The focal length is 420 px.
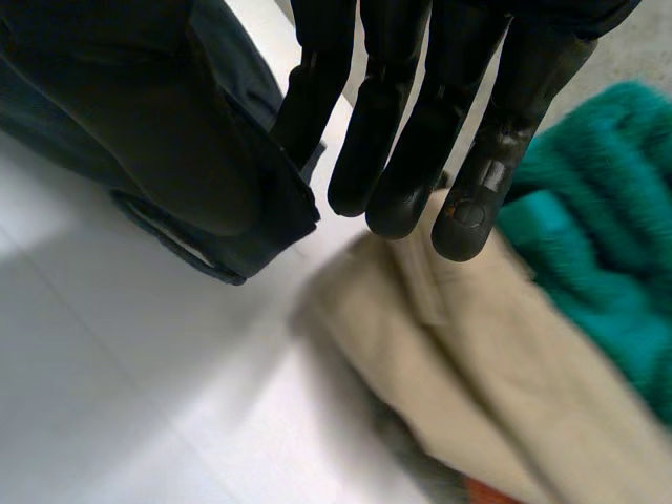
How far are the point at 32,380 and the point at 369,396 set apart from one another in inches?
7.73

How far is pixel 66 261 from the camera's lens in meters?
0.167

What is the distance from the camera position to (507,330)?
7.38 inches

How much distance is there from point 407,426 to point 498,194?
19.5cm

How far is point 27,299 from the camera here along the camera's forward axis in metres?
0.149

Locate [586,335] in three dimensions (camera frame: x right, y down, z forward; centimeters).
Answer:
(11.8, 4.0, 19.1)

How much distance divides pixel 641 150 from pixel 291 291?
0.198m

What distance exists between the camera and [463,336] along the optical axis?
189 mm

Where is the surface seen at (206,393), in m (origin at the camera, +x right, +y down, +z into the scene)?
(-0.057, 0.065, 0.186)

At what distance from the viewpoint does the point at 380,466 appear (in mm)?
251

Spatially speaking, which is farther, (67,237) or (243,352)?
(243,352)

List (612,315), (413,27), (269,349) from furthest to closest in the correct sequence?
(269,349)
(612,315)
(413,27)

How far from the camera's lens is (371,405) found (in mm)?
275

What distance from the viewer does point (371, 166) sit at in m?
0.136

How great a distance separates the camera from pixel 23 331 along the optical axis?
143 millimetres

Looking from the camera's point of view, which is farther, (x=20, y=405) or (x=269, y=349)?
(x=269, y=349)

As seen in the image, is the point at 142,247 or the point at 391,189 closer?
the point at 391,189

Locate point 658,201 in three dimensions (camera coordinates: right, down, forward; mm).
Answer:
(135, -20, 170)

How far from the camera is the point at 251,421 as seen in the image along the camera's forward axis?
0.645 ft

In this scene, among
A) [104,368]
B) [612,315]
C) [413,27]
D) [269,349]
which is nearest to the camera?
[413,27]

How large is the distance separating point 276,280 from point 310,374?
0.062 meters

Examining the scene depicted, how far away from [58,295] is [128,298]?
0.091 ft

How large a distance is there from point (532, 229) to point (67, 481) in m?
0.205
